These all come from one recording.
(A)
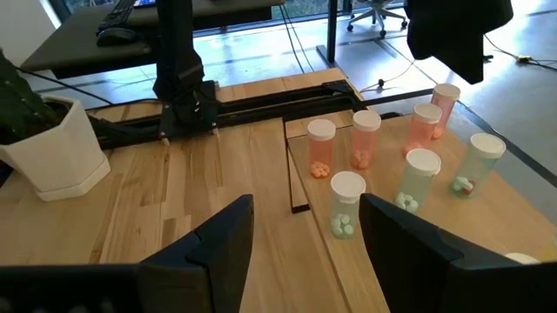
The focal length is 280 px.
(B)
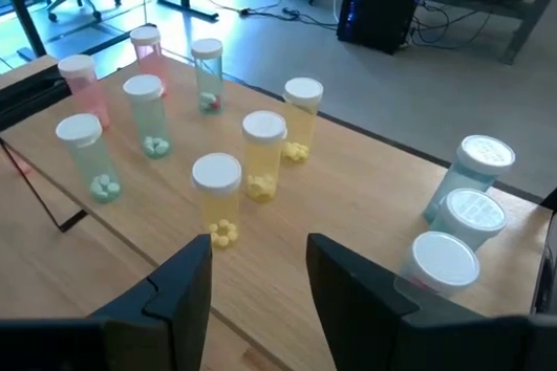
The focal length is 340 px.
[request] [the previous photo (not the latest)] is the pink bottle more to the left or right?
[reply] Right.
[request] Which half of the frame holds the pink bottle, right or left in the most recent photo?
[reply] Left.
